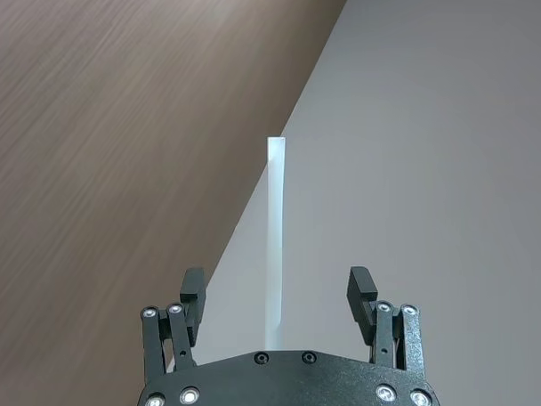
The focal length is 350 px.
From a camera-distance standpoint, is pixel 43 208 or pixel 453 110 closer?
pixel 43 208

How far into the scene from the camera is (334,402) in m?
0.087

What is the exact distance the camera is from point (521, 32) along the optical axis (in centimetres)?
68.7

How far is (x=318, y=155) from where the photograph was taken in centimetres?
82.4

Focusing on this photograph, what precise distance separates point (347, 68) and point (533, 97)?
1.291 feet

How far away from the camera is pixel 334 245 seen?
73.3 centimetres

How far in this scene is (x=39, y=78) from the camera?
338mm

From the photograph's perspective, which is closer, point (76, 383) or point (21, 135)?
point (21, 135)

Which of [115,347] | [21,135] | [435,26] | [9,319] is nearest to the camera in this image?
[21,135]

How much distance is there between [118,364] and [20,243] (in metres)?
0.325

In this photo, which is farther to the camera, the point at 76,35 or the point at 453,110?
the point at 453,110

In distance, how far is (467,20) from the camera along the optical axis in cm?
75.3

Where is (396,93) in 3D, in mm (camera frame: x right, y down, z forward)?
(277, -241, 776)

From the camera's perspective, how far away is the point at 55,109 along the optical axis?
361 mm

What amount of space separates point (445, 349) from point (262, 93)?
2.108 ft

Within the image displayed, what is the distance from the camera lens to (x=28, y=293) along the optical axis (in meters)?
0.385

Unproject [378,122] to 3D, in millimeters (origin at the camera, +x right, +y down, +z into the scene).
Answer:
(236, -176, 773)

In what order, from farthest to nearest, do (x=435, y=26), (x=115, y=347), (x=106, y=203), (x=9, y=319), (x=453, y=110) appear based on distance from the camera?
(x=435, y=26) → (x=453, y=110) → (x=115, y=347) → (x=106, y=203) → (x=9, y=319)

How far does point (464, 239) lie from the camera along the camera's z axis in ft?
2.004

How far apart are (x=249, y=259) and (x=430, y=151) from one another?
45.0 cm

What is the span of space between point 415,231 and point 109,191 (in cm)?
53.4

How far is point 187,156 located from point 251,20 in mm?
307

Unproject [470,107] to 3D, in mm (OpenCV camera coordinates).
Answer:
(387, -185, 682)
